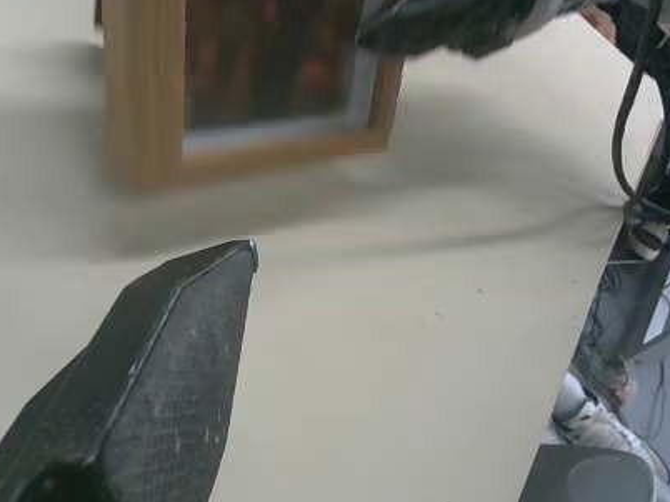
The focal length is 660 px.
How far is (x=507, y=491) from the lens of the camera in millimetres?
258

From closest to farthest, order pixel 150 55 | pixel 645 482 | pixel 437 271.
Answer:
pixel 150 55, pixel 437 271, pixel 645 482

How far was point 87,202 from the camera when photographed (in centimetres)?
26.3

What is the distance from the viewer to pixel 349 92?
0.28 meters

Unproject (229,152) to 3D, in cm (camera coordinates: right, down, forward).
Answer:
(-4.1, -3.9, 26.5)

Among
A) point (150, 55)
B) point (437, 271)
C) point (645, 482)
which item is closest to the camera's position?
point (150, 55)

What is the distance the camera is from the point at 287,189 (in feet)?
1.01

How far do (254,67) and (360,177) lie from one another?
0.309 ft

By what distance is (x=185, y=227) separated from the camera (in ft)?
0.91

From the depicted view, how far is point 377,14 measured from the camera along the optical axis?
10.47 inches

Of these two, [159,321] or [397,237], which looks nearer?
[159,321]

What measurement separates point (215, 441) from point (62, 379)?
2.4 centimetres

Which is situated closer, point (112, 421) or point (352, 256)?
point (112, 421)

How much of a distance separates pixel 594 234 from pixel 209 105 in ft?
0.82

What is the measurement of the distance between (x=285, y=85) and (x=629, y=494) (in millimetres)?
373

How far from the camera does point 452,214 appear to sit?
337mm

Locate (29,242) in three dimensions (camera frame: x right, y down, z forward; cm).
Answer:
(-10.7, -0.3, 24.5)

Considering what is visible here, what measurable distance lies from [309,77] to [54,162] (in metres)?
0.10

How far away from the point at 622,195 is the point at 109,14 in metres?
0.34

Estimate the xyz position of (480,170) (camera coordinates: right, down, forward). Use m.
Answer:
(0.083, -0.045, 0.365)

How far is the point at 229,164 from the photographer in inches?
10.54

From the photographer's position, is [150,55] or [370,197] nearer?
[150,55]

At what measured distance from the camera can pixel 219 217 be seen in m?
0.29
